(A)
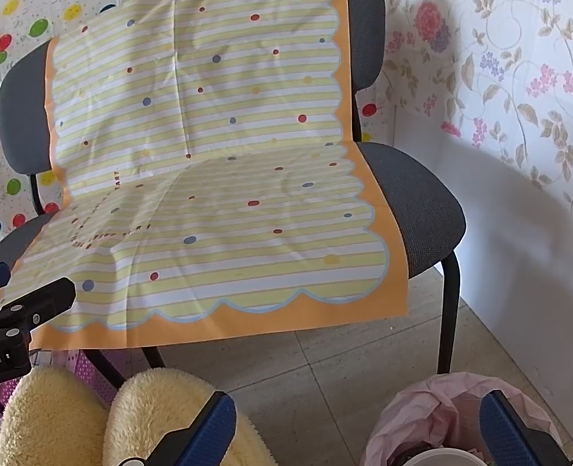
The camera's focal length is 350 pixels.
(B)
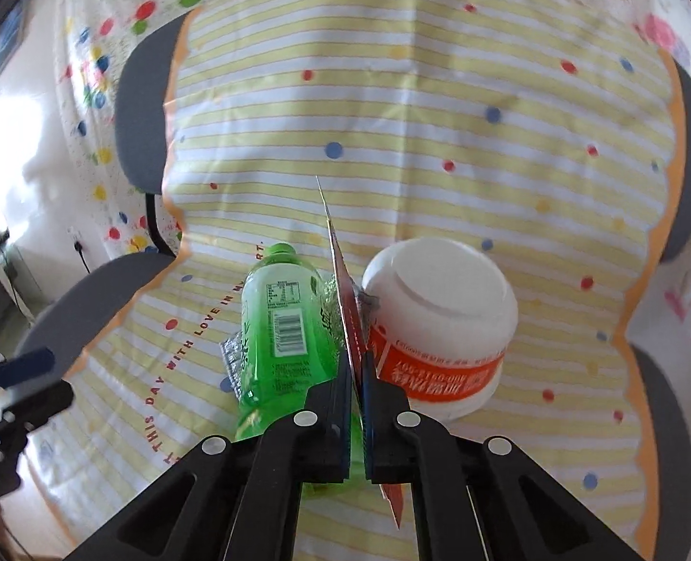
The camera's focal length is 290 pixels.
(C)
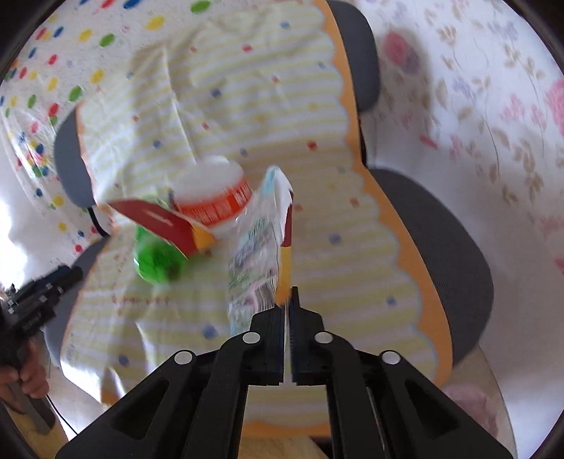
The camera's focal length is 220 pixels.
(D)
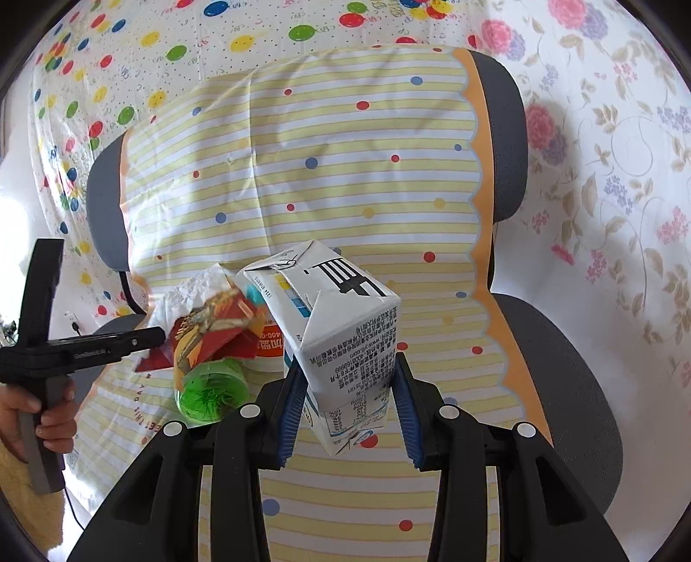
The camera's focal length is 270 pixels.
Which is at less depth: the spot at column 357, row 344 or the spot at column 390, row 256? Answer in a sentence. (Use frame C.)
Of the spot at column 357, row 344 and the spot at column 390, row 256, the one in front from the camera's view is the spot at column 357, row 344.

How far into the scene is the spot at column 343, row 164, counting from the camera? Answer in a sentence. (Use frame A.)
From where the picture was taken, the spot at column 343, row 164 is about 51.7 cm away.

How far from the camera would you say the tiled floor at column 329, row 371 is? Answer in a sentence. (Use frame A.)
The camera sees the tiled floor at column 329, row 371 at a depth of 74.1 cm.

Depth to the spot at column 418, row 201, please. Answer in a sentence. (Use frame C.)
From the lens, the spot at column 418, row 201 is about 25.7 cm away.

